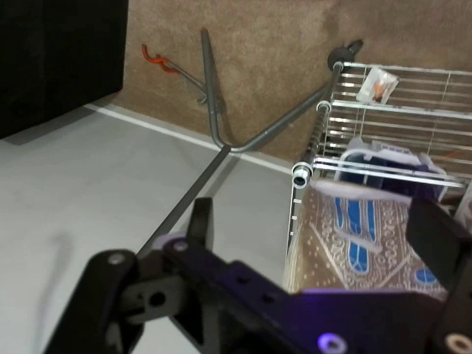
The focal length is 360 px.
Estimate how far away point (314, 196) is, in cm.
45.3
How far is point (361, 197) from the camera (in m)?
0.459
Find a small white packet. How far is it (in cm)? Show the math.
Pixel: (382, 81)
Opposite edges: (364, 81), (390, 95)
Size in pixels = √((390 − 364)² + (95 − 81)²) = 30 px
Real size ≈ 9.2 cm
Distance = focal length × real size / size in pixels = 360 × 9.2 / 30 = 110.4 cm
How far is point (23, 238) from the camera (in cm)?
94.0
